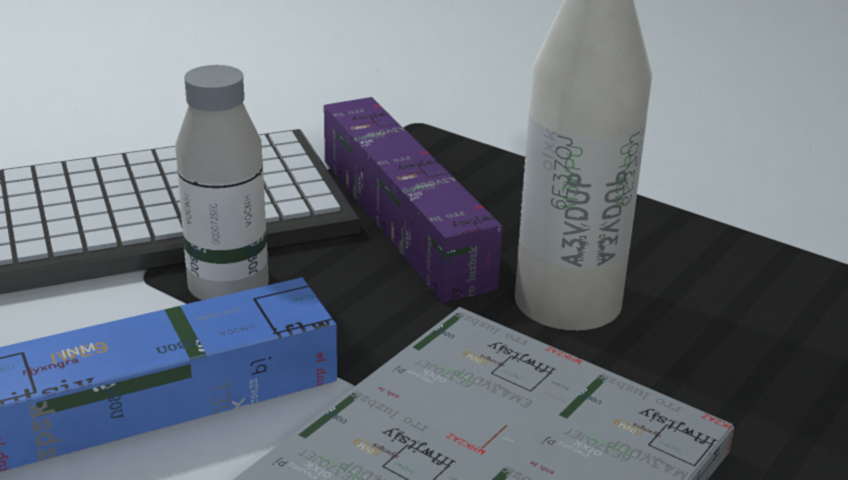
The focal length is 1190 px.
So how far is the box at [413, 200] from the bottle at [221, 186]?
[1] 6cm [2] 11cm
2
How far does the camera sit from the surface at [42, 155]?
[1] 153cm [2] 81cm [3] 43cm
2
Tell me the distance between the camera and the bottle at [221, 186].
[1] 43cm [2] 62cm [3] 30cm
2
